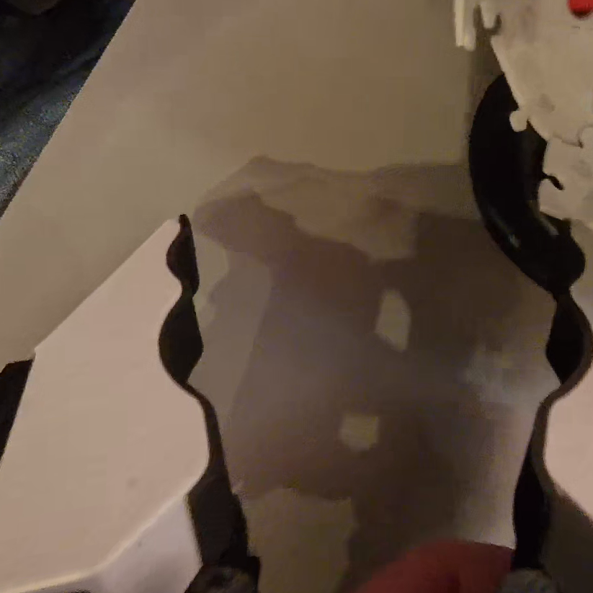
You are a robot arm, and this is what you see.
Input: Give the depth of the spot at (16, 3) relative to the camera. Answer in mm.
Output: I'd estimate 151 mm.
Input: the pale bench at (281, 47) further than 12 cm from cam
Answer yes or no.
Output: yes
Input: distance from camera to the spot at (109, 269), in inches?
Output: That's 6.3 in.
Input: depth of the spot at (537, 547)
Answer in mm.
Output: About 73 mm.
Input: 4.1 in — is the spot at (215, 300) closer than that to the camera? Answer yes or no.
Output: no
